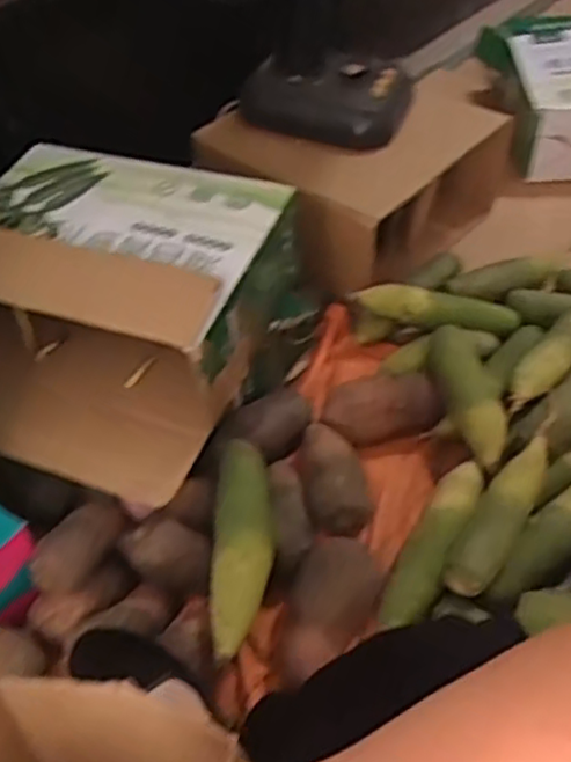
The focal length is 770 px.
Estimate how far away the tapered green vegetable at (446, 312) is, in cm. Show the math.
Edges: (354, 293), (516, 328)
Actual size ≈ 22.6 cm
Size in the image = sqrt((516 - 354)^2 + (328 - 293)^2) = 166 px
Distance = focal length * actual size / size in the image = 770 * 22.6 / 166 = 104.8 cm
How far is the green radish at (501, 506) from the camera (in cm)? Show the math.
Edges: (543, 436), (455, 593)
Actual size ≈ 18.5 cm
Size in the image = sqrt((543 - 455)^2 + (593 - 436)^2) = 180 px
Distance = focal length * actual size / size in the image = 770 * 18.5 / 180 = 79.1 cm
